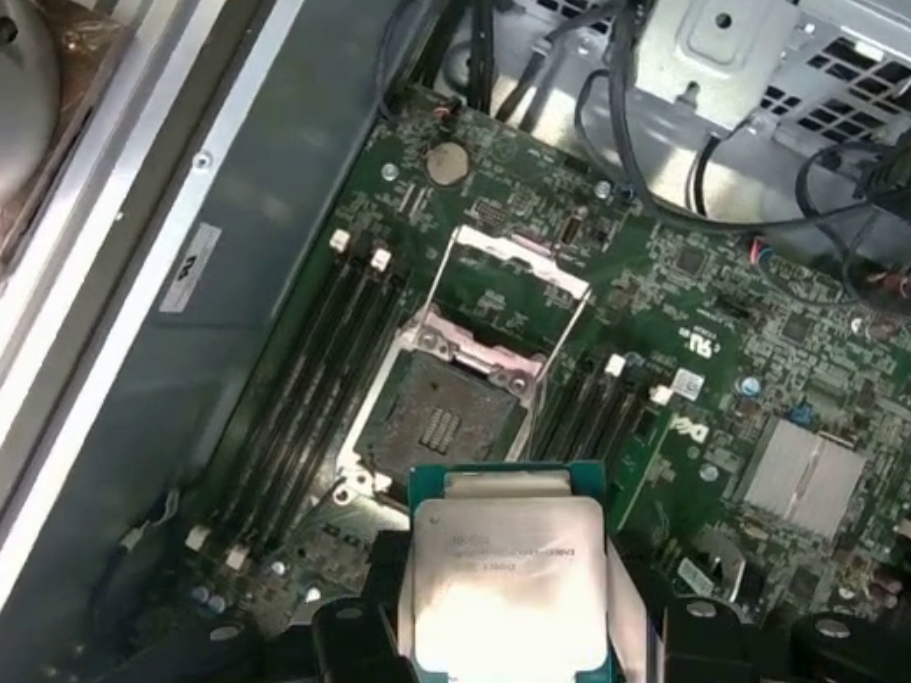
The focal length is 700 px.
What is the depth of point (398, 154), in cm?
33.1
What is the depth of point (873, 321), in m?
0.324
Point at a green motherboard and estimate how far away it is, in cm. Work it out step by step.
Position in the image: (762, 426)
Opposite edges: (277, 325), (883, 606)
Size in the image = √((883 - 277)² + (606 - 325)²) = 668 px
Actual size ≈ 30.8 cm
Depth = focal length × actual size / size in the image = 700 × 30.8 / 668 = 32.3 cm
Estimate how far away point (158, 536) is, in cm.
30.5
